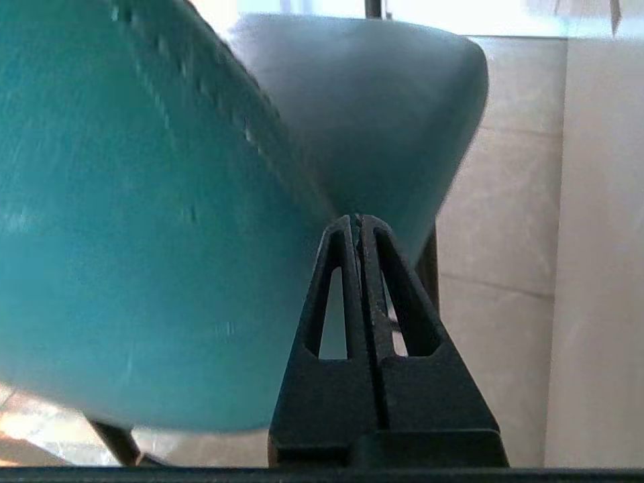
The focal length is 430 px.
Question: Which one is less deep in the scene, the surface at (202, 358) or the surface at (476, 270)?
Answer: The surface at (202, 358).

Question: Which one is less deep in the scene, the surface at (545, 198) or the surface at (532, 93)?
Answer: The surface at (545, 198).

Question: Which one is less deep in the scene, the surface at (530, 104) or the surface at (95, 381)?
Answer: The surface at (95, 381).

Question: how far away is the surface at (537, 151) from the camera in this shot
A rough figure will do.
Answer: Roughly 119 cm.

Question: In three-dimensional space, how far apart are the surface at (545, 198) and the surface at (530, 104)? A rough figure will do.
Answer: Roughly 46 cm.

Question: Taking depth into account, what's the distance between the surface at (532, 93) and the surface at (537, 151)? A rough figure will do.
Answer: Roughly 32 cm.

